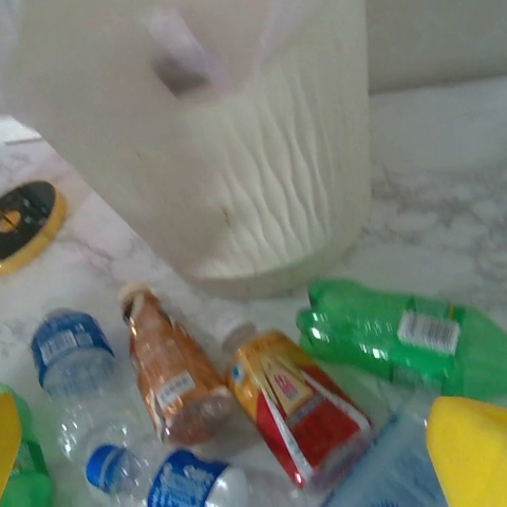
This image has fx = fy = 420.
<question>Looking at this photo's reflection in a mirror, which side of the picture is the green bottle at 412,340 on, right or left?</question>
<answer>left</answer>
<question>From the camera's view, does the green bottle at 412,340 add to the count of things on the gripper's left side?</question>
<answer>no</answer>
